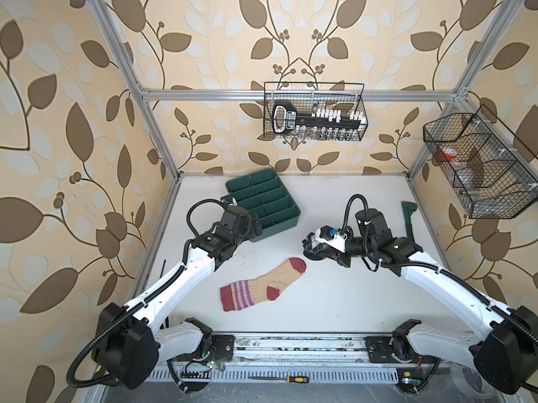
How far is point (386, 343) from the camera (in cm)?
75.5
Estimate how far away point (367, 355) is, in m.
0.741
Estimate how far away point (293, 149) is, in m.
1.154
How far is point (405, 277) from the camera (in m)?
0.546
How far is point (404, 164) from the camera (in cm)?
121.7
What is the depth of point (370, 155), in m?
1.177
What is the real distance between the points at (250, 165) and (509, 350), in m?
1.049
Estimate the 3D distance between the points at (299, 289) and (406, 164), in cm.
81.8
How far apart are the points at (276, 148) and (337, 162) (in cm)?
30.3
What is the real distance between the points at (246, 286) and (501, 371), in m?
0.665
